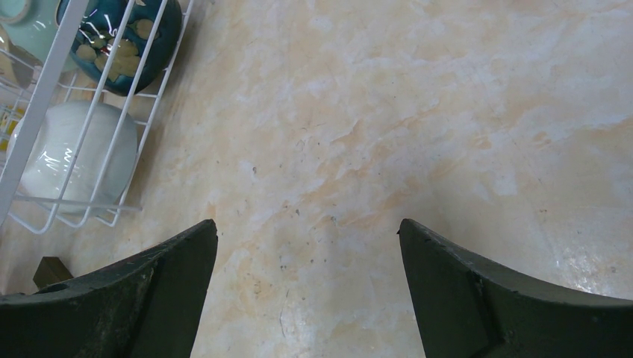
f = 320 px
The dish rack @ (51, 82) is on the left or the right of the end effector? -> left
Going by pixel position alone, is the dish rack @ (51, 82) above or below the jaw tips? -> above
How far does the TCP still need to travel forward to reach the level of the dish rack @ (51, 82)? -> 12 cm
